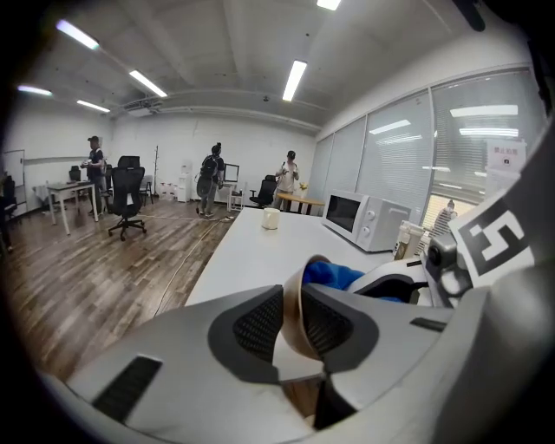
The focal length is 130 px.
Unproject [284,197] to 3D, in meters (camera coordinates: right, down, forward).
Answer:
(-0.037, -0.368, 2.332)

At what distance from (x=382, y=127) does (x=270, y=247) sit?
2131 millimetres

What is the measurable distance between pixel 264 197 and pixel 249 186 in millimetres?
662

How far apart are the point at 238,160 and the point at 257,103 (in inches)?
66.66

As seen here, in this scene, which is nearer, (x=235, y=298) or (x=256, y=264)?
(x=235, y=298)

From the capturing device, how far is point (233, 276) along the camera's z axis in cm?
29.2

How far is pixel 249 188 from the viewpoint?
3.650 m

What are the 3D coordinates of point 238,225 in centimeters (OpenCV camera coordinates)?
(-23.3, 4.0, 61.0)

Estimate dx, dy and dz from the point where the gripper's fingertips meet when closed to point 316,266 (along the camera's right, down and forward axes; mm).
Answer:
(23, -3, 18)

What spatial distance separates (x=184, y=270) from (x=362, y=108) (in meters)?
3.464

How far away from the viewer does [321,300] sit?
75mm

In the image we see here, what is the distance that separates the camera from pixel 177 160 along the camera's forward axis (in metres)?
3.042

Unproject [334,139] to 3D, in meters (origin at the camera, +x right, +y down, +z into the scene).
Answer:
(1.090, -1.781, 2.605)

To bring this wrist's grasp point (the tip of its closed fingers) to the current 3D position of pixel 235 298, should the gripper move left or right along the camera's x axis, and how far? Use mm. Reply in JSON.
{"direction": "left", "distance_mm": 40}

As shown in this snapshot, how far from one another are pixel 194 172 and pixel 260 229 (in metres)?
3.933

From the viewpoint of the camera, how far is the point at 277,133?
135.11 inches

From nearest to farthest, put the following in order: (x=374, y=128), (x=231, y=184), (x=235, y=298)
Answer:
1. (x=235, y=298)
2. (x=374, y=128)
3. (x=231, y=184)

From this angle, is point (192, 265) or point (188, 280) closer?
point (188, 280)

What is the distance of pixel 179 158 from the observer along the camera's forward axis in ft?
9.994

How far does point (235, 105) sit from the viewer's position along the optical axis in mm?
2735

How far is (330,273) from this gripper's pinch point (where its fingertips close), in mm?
43

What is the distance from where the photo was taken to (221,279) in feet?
0.890

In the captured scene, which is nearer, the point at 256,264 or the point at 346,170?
the point at 256,264

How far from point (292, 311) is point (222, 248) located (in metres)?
0.369

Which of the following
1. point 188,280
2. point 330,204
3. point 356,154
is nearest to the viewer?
point 330,204

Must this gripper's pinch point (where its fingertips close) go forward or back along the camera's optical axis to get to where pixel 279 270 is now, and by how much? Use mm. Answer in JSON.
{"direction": "forward", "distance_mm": 239}

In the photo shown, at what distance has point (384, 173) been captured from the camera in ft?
4.484
